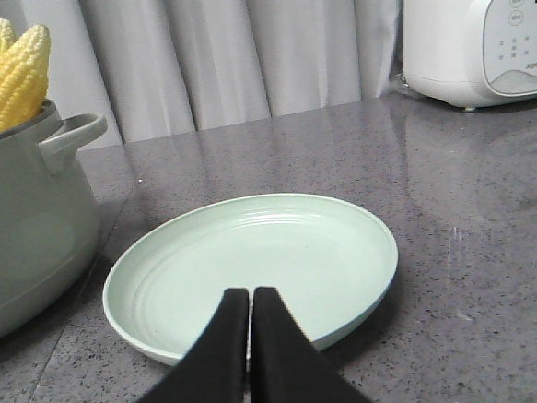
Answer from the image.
- Could you estimate how far the pot at pixel column 29, row 221 is from the fingertips of the gripper, in centimetres? Return JSON.
- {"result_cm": 23.7}
- Give the horizontal offset in the image from the fingertips to the round white plate at pixel column 318, row 248. Use centimetres. Return JSON. Use signs: + is left.
- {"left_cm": -5.3}
- How far must you still advance to be level with the round white plate at pixel column 318, row 248, in centimetres? Return JSON.
- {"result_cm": 21.2}
